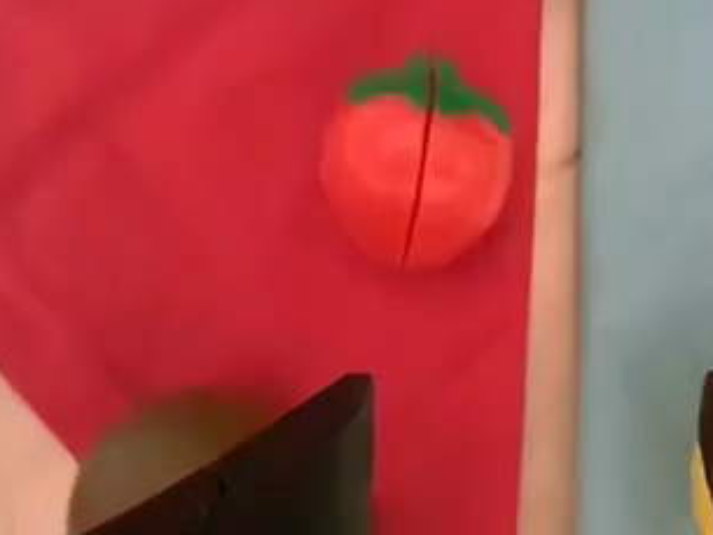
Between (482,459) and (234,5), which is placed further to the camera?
(234,5)

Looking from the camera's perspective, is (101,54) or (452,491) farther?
(101,54)

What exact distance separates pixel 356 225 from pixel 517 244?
4.3cm

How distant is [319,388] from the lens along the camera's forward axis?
0.603 feet

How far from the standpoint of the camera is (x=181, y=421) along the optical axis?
15.8 centimetres

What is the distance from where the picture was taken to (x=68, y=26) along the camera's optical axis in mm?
206

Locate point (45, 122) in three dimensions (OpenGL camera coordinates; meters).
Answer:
(-0.078, 0.037, -0.204)

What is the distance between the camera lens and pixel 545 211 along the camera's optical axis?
7.36 inches

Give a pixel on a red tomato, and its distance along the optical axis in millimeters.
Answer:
[412, 195], 159 millimeters

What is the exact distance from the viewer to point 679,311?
7.08 inches

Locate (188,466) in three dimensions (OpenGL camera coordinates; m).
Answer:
(-0.032, -0.038, -0.149)

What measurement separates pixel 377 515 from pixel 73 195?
0.360ft

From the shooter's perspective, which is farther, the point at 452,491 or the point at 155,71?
the point at 155,71

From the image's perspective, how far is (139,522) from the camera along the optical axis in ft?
0.211

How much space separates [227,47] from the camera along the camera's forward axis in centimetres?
20.1

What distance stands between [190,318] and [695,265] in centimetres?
12.6

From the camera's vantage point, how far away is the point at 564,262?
0.185 meters

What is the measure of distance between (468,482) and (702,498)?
5.4 centimetres
